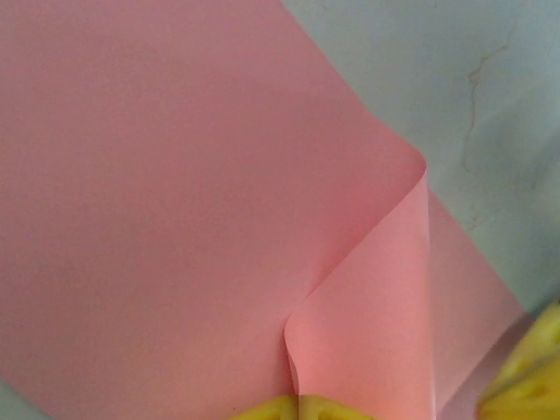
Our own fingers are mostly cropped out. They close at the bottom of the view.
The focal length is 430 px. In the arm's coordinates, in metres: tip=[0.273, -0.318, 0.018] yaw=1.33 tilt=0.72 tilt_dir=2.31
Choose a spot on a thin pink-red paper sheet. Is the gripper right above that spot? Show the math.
Thin pink-red paper sheet: at (181, 210)
Spot straight below the gripper: (293, 415)
Error right in the image ≈ -0.026 m
Error up in the image ≈ 0.044 m
Image right, in the arm's axes = (cos(yaw), sin(yaw)) = (cos(1.33), sin(1.33)) = (0.238, 0.971)
Image up, in the arm's axes = (-sin(yaw), cos(yaw)) = (-0.971, 0.238)
Move = error right × image right + error up × image up = -0.026 × (0.238, 0.971) + 0.044 × (-0.971, 0.238) = (-0.049, -0.015) m
Goal = tip + move = (0.273, -0.318) + (-0.049, -0.015) = (0.224, -0.333) m
Length of the move = √((-0.049)² + (-0.015)²) = 0.051 m
Lined up (within 0.02 m)? 0.051 ≥ 0.02, so no
